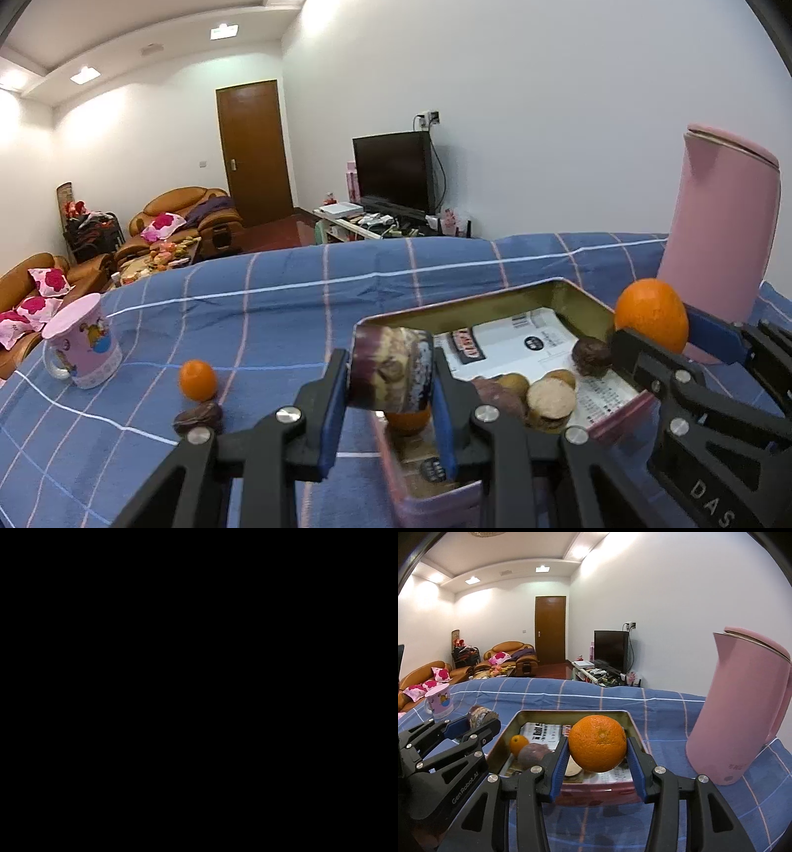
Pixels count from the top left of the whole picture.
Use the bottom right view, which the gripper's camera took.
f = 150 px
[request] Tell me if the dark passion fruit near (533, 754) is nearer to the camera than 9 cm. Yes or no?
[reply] No.
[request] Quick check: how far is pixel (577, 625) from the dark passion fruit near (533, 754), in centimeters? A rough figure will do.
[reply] 353 cm.
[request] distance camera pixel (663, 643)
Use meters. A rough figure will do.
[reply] 1.16 m.
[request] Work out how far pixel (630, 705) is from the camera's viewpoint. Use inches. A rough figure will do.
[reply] 12 in.
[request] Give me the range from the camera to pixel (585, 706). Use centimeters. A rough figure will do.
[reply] 31 cm.
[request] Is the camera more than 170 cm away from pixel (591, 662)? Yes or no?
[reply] Yes.
